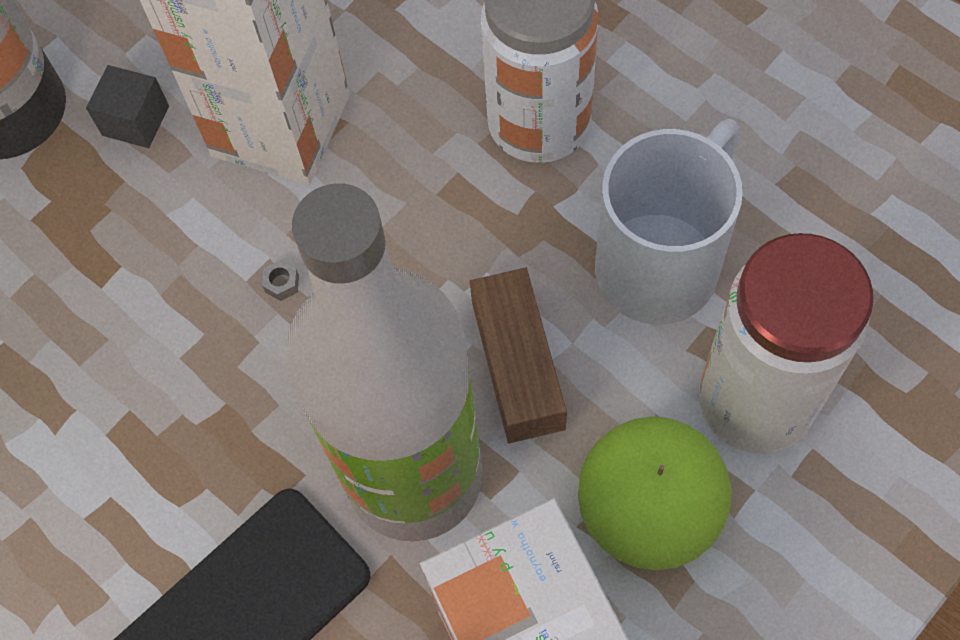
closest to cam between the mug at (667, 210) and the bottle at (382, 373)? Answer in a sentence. Comparing the mug at (667, 210) with the bottle at (382, 373), the nearer to the camera is the bottle.
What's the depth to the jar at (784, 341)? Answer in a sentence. The depth of the jar at (784, 341) is 57.8 cm.
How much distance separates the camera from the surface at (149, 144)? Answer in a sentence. The distance from the camera to the surface at (149, 144) is 80.3 cm.
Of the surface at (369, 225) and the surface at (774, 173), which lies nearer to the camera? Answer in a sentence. Of the surface at (369, 225) and the surface at (774, 173), the lower depth value goes to the surface at (369, 225).
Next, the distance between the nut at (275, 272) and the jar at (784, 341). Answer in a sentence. Measured point to point, the nut at (275, 272) and the jar at (784, 341) are 31.7 cm apart.
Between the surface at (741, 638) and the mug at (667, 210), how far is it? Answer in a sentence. The distance separating the mug at (667, 210) and the surface at (741, 638) is roughly 24.7 cm.
